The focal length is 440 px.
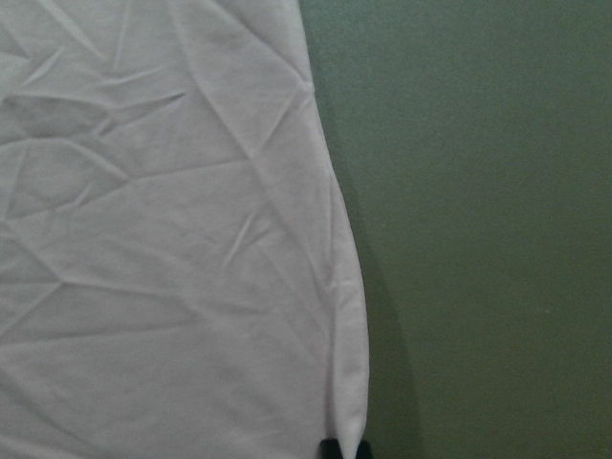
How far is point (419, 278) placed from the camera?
0.505 feet

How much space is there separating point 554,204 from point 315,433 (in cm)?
11.7

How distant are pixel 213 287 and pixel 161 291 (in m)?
0.017

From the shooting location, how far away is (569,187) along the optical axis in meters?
0.161

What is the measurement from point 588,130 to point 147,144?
0.160 m

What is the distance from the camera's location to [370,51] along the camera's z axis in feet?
0.529

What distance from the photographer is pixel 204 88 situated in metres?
0.157

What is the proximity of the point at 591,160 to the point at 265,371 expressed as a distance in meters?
0.140

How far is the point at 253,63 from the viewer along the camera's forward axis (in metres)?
0.159

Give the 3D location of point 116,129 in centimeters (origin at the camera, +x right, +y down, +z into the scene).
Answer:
(-6.6, -3.4, 15.3)

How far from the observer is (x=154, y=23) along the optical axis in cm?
15.7

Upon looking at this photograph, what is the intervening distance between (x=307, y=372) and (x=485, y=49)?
13.4cm

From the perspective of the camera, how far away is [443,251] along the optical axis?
156mm

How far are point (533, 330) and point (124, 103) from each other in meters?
0.163

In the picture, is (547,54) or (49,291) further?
(547,54)

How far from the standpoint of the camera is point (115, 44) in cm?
15.5

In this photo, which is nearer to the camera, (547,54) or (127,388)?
(127,388)

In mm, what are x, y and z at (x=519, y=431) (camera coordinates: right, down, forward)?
(73, 70, 151)

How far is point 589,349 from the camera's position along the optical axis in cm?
15.6

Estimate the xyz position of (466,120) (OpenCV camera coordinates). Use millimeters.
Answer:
(58, -39, 161)
